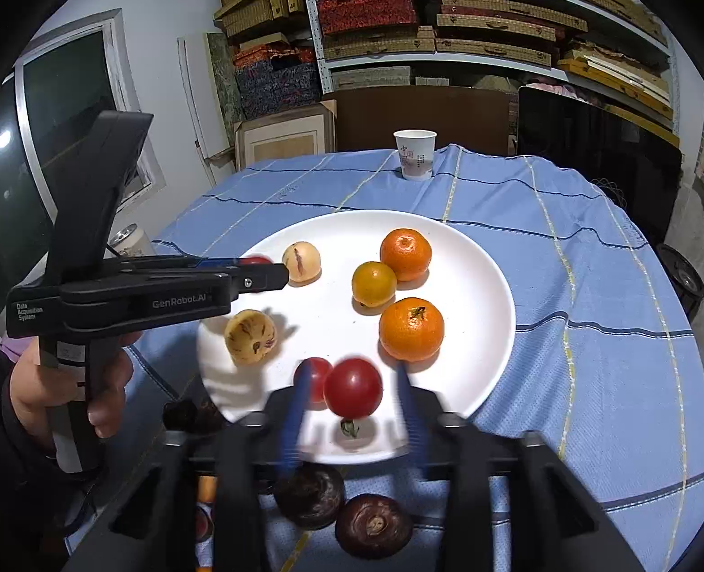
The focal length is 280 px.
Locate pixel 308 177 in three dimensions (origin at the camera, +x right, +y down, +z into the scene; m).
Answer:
(-0.089, -0.226, 0.539)

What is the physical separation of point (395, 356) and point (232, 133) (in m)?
1.748

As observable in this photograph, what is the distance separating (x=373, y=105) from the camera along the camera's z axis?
1.118m

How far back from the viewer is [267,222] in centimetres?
40.7

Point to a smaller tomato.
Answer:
[319,376]

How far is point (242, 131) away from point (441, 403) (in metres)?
1.734

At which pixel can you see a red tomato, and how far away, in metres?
(353, 387), 0.106 metres

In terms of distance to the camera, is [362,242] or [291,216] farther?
[291,216]

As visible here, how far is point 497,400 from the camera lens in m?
0.163

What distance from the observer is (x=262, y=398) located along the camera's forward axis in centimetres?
18.1

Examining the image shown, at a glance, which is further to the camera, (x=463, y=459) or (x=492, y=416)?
(x=492, y=416)

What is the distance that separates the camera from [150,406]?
190 mm

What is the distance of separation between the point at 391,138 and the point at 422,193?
951 millimetres

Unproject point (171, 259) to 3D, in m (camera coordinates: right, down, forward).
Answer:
(-0.132, -0.020, 0.171)

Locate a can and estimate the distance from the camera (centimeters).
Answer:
(128,239), 28.9 centimeters

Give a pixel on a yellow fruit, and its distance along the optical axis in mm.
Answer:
(374, 284), 218 mm

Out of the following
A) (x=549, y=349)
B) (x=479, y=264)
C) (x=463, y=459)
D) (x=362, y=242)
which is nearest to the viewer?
(x=463, y=459)

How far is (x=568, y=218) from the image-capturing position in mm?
316

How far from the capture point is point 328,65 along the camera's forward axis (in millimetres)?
1058

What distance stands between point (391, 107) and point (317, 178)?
34.93 inches

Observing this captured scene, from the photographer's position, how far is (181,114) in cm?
105.8
